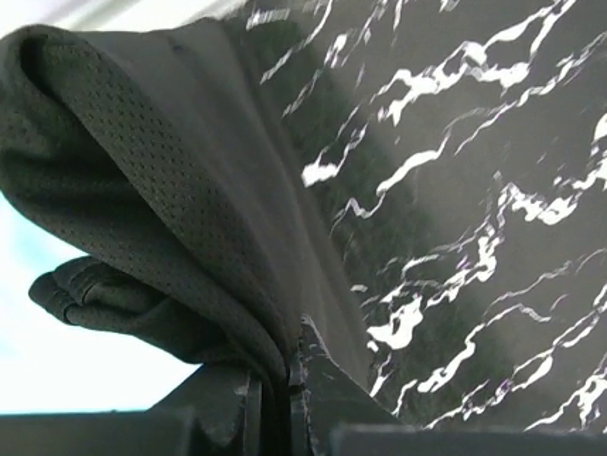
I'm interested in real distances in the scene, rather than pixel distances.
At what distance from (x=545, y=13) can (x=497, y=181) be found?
12.3 cm

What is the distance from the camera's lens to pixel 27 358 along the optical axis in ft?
1.023

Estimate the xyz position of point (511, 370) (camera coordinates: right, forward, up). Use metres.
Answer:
(0.160, 0.423, -0.110)

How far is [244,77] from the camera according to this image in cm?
33.8

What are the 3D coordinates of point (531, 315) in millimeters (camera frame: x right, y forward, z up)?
(174, 423, -67)

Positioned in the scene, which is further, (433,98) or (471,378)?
(471,378)

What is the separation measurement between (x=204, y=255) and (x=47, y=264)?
0.245 m

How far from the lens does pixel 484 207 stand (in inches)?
15.82

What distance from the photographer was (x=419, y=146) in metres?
0.382

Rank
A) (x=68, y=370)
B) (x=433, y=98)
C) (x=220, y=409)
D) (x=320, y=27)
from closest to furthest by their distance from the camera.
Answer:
(x=220, y=409)
(x=68, y=370)
(x=320, y=27)
(x=433, y=98)

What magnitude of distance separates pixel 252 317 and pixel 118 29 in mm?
270

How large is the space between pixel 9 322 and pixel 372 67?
0.273m

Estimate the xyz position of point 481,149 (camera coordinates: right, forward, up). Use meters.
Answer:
(0.126, 0.396, 0.055)

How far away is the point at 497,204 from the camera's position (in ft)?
1.326

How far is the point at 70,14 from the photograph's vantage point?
30.6 cm

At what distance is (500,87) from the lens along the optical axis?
15.56 inches

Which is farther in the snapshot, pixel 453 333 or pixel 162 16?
pixel 453 333

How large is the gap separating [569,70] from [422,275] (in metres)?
0.185

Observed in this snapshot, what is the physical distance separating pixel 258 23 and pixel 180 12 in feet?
0.155

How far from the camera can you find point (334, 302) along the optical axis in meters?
0.369

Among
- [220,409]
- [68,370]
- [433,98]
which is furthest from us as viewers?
[433,98]

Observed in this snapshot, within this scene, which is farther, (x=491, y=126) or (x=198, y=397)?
(x=491, y=126)

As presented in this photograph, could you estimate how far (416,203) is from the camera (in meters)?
0.386
